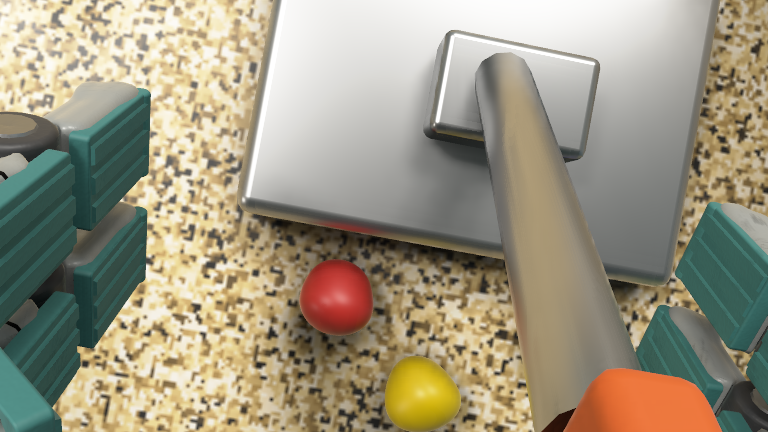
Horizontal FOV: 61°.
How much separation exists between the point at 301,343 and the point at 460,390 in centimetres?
5.6

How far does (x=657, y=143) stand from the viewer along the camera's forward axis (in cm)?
20.5

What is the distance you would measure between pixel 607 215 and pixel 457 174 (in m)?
0.049

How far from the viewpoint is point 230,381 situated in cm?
21.7

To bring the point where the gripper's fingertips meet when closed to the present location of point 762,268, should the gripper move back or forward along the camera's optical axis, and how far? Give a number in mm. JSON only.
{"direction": "back", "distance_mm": 28}

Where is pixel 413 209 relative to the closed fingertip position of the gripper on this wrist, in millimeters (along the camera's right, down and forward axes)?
(2, -7, 50)

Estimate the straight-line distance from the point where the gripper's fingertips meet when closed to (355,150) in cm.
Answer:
5.7

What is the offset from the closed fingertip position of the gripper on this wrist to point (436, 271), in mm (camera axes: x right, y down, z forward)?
(11, 13, 73)

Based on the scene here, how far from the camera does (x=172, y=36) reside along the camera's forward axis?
21.6 centimetres

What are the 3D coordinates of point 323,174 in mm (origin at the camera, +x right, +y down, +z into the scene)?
(-18, -13, 198)

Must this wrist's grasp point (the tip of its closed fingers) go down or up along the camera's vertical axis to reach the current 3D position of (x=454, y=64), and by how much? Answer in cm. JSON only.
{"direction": "up", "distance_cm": 4.8}

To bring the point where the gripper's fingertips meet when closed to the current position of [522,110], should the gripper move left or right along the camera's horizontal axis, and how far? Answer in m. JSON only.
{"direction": "right", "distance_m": 0.025}

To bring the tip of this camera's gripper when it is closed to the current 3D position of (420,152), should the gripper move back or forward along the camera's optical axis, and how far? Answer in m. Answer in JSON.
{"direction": "forward", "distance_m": 0.050}

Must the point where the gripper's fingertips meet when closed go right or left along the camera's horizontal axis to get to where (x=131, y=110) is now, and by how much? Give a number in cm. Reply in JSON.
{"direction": "left", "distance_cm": 5.6}

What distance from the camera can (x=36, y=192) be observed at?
0.314 ft

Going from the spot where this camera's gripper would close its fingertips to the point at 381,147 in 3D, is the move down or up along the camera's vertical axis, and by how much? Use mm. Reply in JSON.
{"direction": "up", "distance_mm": 26}

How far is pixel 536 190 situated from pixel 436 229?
3.19 inches

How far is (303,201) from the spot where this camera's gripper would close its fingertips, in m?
0.058

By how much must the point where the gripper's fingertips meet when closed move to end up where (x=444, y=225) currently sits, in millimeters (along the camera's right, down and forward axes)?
(12, -2, 51)

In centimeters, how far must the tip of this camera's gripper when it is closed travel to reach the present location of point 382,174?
5.3
